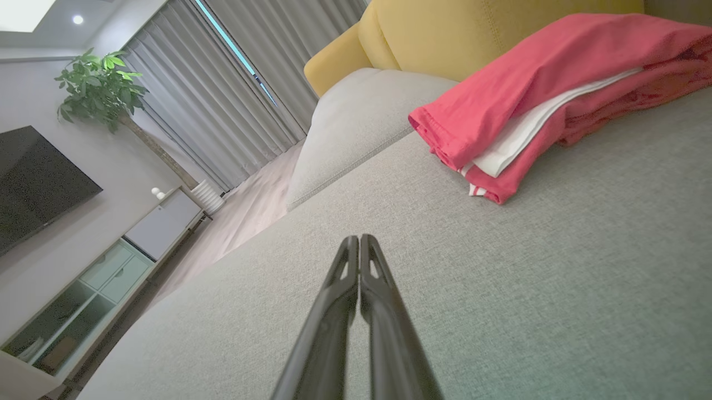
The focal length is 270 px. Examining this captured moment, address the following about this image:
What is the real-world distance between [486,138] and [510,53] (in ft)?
0.376

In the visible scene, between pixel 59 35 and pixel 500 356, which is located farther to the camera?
pixel 59 35

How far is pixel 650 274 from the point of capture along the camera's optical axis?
0.434ft

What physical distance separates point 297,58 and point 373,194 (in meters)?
3.487

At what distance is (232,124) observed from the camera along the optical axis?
3.541 metres

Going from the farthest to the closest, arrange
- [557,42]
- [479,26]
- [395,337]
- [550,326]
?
[479,26] → [557,42] → [550,326] → [395,337]

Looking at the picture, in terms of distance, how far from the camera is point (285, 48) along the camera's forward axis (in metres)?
3.119

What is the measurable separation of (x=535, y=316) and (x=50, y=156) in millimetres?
3291

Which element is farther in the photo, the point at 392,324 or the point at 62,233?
the point at 62,233

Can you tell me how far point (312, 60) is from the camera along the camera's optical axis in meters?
2.531

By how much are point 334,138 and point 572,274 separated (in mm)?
711

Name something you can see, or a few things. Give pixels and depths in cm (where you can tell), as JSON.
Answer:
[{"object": "low cabinet", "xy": [111, 273], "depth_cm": 187.5}, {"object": "garment", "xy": [533, 95], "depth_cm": 20.1}, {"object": "TV", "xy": [33, 178]}, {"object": "potted plant", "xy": [99, 83], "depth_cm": 244.0}]

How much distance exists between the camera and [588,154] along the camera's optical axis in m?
0.201

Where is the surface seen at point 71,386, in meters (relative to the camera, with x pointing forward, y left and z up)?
(1.445, 1.607, -0.928)

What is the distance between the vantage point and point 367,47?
2034 mm

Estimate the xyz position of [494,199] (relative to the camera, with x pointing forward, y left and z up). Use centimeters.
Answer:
(21.4, -10.8, 1.8)

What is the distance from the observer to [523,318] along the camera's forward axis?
15.2 centimetres

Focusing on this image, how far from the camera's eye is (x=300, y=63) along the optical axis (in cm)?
320.8
